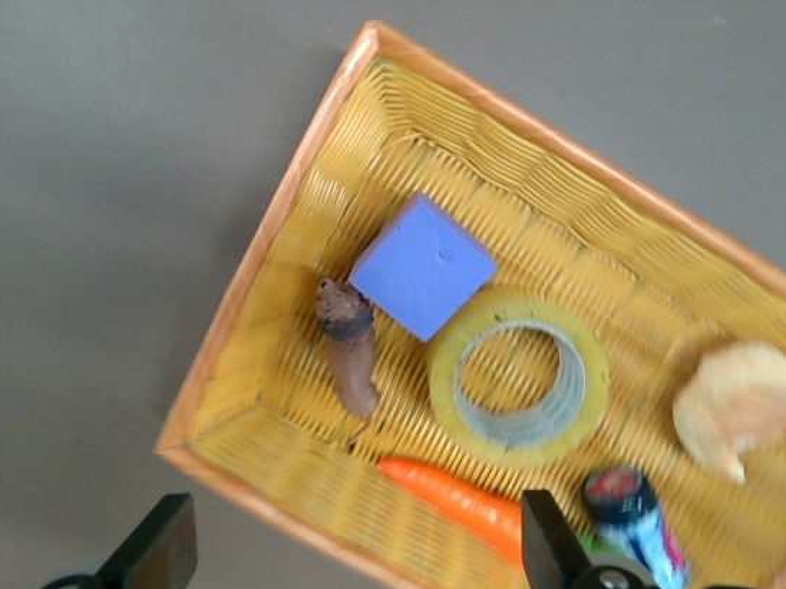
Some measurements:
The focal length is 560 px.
Distance from the fingertips to the yellow wicker tray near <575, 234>: 261 millimetres.
Distance from the fingertips to the tape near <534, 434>: 222 millimetres.
Distance from the fingertips to the carrot: 252 millimetres.
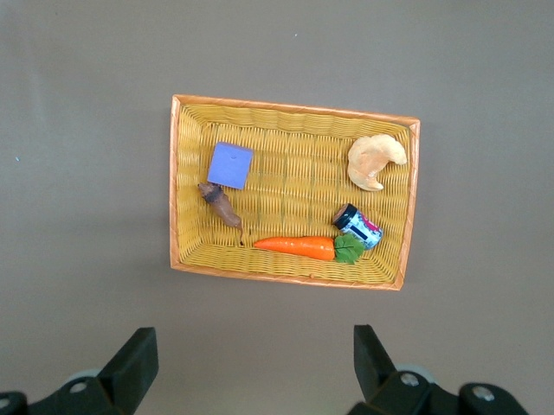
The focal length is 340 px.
Distance from the fingertips to the yellow wicker tray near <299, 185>: 447 millimetres.
Distance from the fingertips to the purple cube: 396 millimetres.
Distance from the fingertips to the carrot near <314, 246>: 427 millimetres.
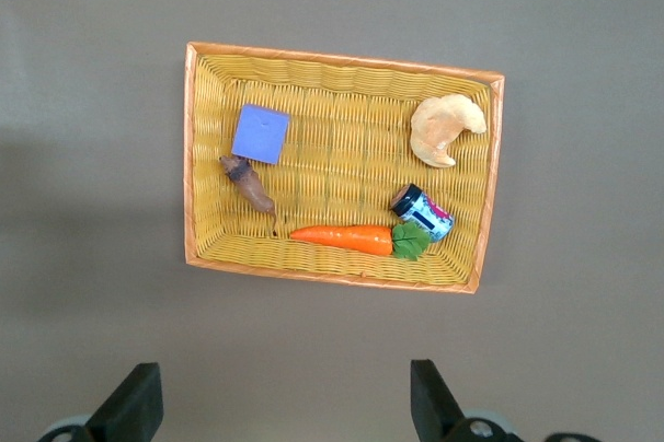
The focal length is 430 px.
Distance from the fingertips to the purple cube: 402 millimetres.
